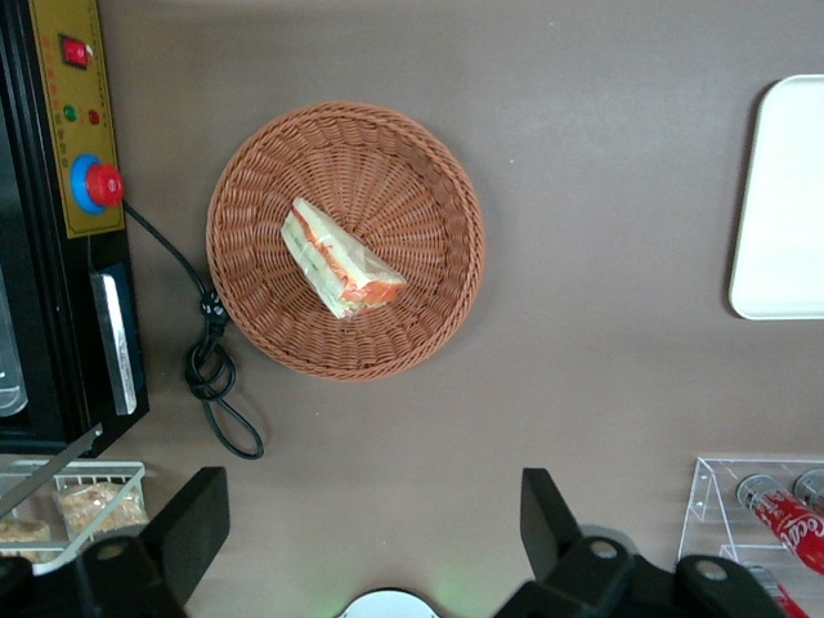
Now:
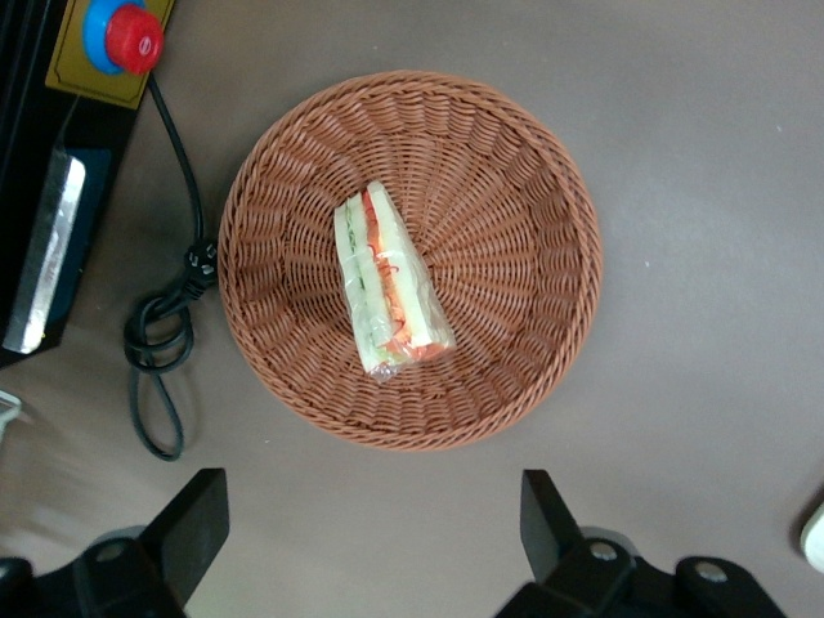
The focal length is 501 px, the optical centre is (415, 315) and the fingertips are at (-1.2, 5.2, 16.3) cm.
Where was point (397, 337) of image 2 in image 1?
[347, 288]
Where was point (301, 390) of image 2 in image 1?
[318, 361]
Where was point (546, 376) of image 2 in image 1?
[471, 272]
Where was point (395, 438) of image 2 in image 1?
[394, 363]
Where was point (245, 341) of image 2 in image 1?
[264, 345]
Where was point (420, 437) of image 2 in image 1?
[410, 354]
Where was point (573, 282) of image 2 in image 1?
[457, 200]
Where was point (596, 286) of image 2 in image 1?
[473, 195]
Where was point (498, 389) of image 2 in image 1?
[449, 296]
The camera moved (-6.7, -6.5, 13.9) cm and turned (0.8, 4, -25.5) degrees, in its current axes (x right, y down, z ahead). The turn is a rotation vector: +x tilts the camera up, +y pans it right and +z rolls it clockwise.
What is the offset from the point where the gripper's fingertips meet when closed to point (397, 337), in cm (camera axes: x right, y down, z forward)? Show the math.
In image 1: (347, 288)
Lens distortion: small
Corrected for the turn = (347, 288) rotated by (-0.8, -4, 25.5) degrees = (329, 260)
Disparity in y = 260 - 337 = -77 px
Pixels from centre = 260 - 315 = -55 px
Depth = (focal length · move down - pixels from centre · move ahead) / disparity = (501 · (-6.5) - (-55) · 13.9) / (-77) = (-3256.5 - (-764.5)) / (-77) = -2492 / (-77) = 32.4 cm
Right of the camera = (x - centre x) · depth / focal length = (397 - 415) · 32.4 / 501 = -1.2 cm
Down from the camera = (y - centre y) · depth / focal length = (337 - 315) · 32.4 / 501 = 1.4 cm
Offset = (right, down, depth) - fingertips = (-1.2, 1.4, 32.4) - (-1.2, 5.2, 16.3) = (0.0, -3.8, 16.1) cm
Would the fingertips close on that exact spot? no
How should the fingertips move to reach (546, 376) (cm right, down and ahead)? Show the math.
In image 1: (471, 272)
Lens distortion: small
Corrected for the turn = (471, 272) rotated by (-0.8, -4, 25.5) degrees = (448, 300)
Disparity in x = 448 - 546 = -98 px
Pixels from centre = 448 - 415 = 33 px
Depth = (focal length · move right - pixels from centre · move ahead) / disparity = (501 · (-6.7) - 33 · 13.9) / (-98) = (-3356.7 - 458.7) / (-98) = -3815.4 / (-98) = 38.9 cm
Right of the camera = (x - centre x) · depth / focal length = (546 - 415) · 38.9 / 501 = 10.2 cm
Down from the camera = (y - centre y) · depth / focal length = (376 - 315) · 38.9 / 501 = 4.7 cm
Offset = (right, down, depth) - fingertips = (10.2, 4.7, 38.9) - (-1.2, 5.2, 16.3) = (11.4, -0.5, 22.6) cm
Would the fingertips close on that exact spot? no
